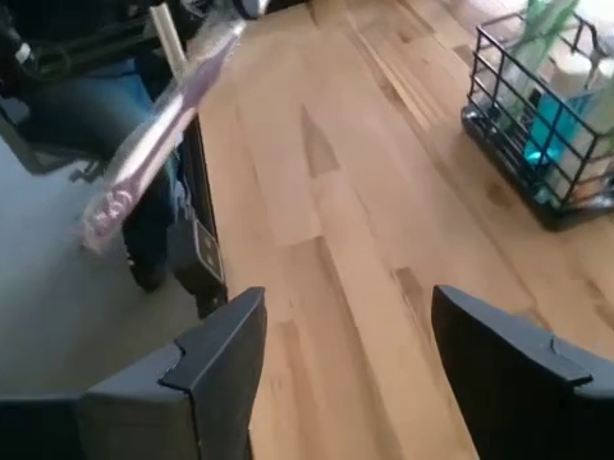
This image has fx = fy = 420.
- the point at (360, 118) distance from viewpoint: 44.5 centimetres
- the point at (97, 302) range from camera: 134.6 centimetres
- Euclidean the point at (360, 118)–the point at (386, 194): 11.2 centimetres
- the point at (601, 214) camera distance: 32.1 centimetres
